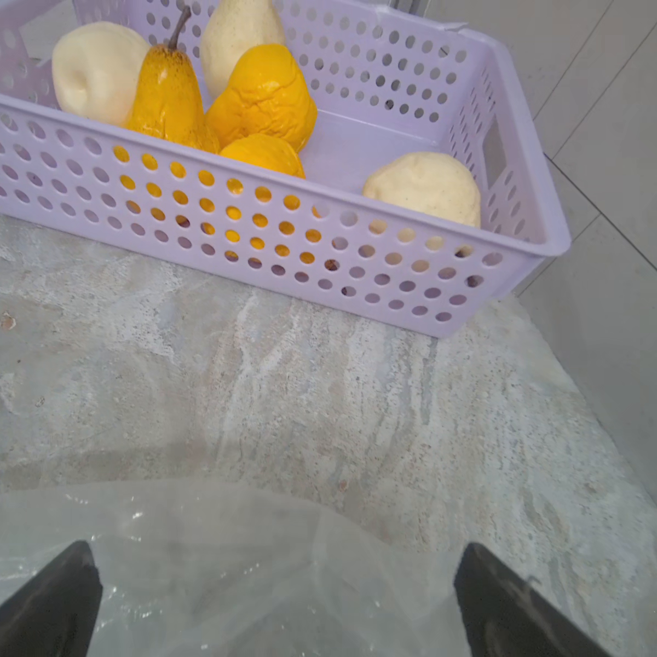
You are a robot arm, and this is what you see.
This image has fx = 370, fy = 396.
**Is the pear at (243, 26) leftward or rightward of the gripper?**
left

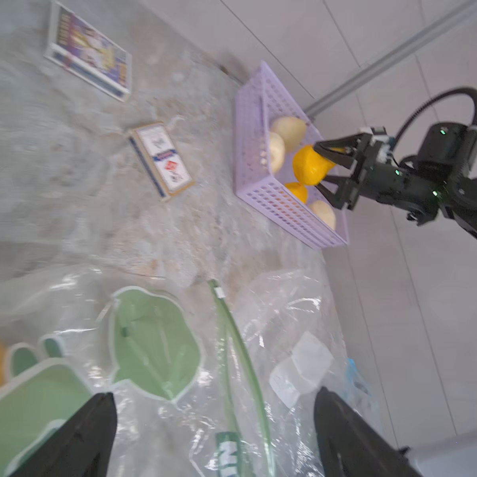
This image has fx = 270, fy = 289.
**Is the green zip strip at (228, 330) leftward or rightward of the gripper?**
right

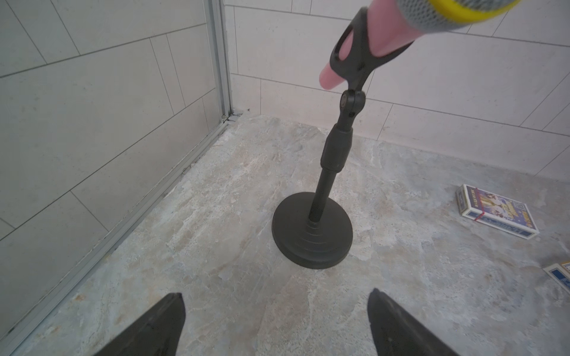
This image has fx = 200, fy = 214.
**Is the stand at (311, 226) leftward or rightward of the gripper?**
right

